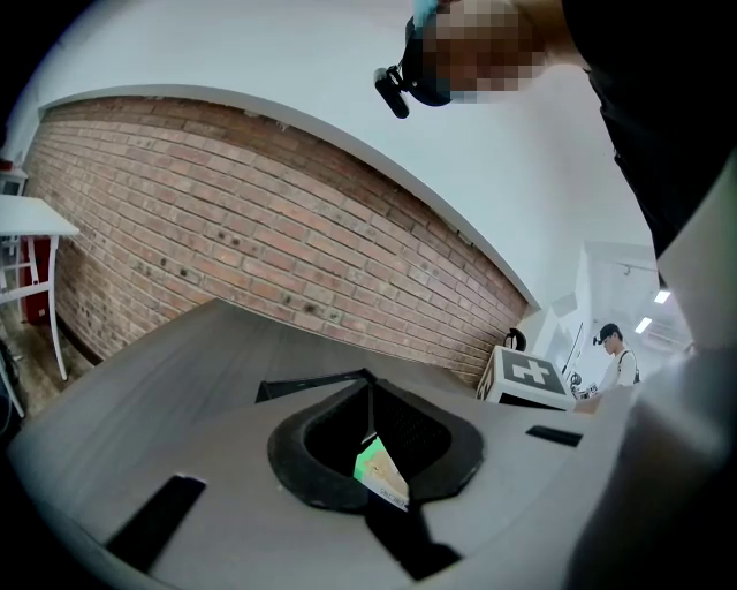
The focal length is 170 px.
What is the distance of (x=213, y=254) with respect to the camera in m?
0.472

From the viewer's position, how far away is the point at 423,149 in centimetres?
50.3

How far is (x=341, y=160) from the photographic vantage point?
1.812ft

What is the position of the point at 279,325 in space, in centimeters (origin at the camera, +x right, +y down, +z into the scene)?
(-31.9, 11.5, 56.7)

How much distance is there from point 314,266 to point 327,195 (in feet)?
0.865

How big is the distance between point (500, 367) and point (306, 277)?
23.52 inches

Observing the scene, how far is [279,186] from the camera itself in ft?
1.657

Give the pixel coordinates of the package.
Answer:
(379, 471)

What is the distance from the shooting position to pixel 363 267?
66.1 cm

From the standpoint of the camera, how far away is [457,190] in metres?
0.580

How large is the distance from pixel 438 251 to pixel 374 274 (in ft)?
1.080

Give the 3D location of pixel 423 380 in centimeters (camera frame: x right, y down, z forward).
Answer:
(21.3, 35.1, 63.3)

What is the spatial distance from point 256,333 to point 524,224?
136.3 centimetres

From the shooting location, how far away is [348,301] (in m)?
0.666

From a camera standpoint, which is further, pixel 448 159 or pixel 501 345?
pixel 501 345

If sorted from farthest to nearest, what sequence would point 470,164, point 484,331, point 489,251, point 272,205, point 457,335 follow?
point 484,331
point 457,335
point 489,251
point 470,164
point 272,205

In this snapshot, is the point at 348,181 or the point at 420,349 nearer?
the point at 348,181

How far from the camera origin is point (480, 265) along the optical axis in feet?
2.864
